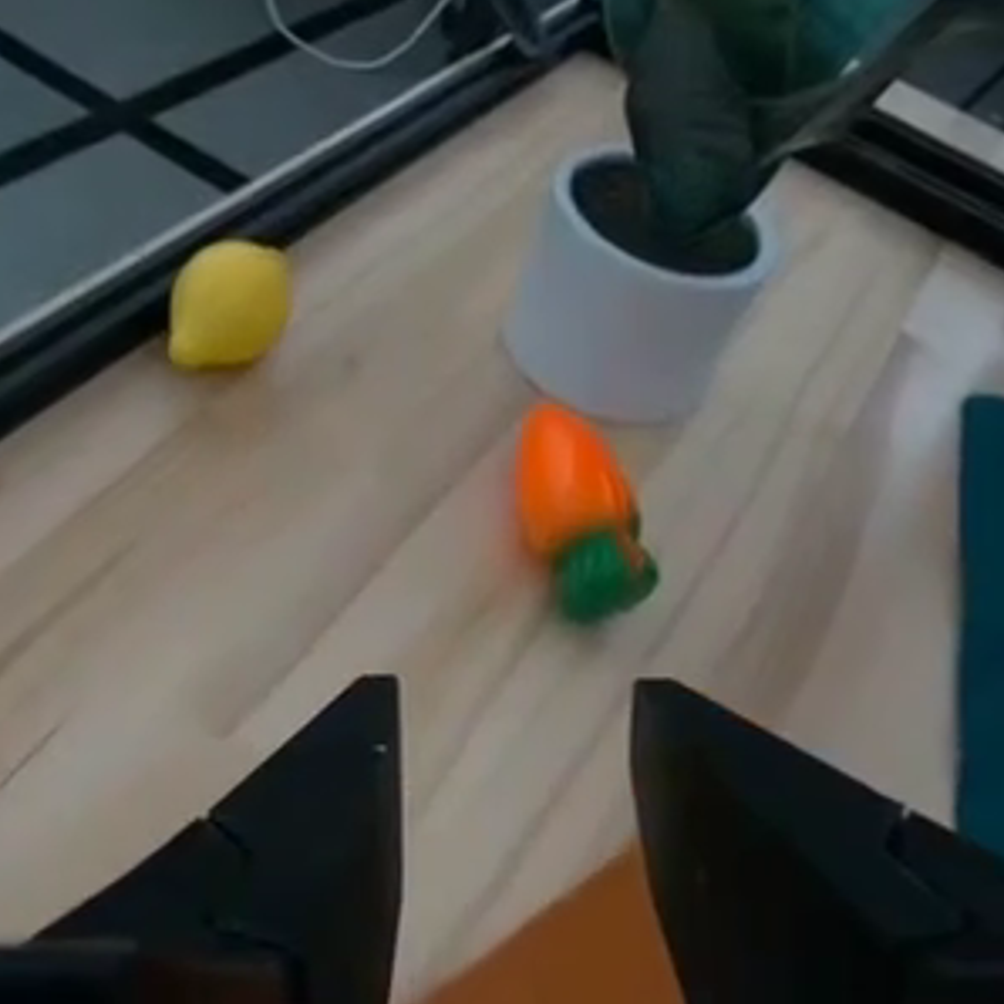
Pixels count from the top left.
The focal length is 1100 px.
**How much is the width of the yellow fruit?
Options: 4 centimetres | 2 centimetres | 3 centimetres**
4 centimetres

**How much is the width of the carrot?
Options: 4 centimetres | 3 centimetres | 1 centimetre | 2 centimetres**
4 centimetres

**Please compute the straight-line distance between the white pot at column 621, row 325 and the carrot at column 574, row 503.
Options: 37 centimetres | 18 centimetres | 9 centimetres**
9 centimetres

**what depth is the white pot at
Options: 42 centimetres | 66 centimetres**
42 centimetres

